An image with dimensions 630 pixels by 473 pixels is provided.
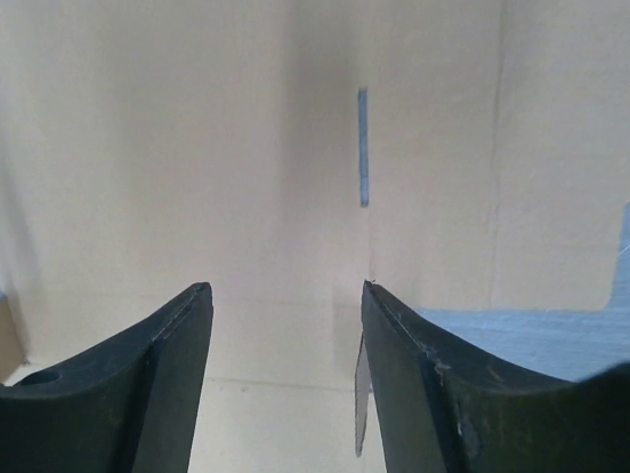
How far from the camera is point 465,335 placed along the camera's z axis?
0.852ft

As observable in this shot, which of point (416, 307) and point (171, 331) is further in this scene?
point (416, 307)

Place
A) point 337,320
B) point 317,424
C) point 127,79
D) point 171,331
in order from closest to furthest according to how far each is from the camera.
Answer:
1. point 171,331
2. point 127,79
3. point 337,320
4. point 317,424

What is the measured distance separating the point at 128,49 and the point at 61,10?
0.140 ft

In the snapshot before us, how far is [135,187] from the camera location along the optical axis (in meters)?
0.260

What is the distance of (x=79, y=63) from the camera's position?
0.785 ft

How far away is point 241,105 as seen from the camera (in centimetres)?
23.4

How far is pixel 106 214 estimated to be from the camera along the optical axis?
269mm

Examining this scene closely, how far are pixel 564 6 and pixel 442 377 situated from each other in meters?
0.195

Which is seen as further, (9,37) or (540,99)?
(9,37)

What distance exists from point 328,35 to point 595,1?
0.377 feet

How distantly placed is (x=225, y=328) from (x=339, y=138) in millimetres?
139

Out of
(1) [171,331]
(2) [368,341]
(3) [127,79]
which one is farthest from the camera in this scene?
(3) [127,79]

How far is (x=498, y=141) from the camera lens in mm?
221

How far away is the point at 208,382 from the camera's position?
0.302m

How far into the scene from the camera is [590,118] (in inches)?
8.33

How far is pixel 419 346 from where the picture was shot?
92 mm

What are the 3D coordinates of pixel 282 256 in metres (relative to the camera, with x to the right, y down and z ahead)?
(-0.019, 0.012, 0.261)

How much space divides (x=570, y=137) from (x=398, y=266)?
0.103m

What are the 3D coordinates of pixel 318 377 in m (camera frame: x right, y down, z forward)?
(0.002, 0.090, 0.286)

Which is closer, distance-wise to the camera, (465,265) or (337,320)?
(465,265)

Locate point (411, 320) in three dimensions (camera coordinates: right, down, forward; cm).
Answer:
(2.3, 2.0, 10.8)

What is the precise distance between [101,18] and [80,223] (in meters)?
0.121
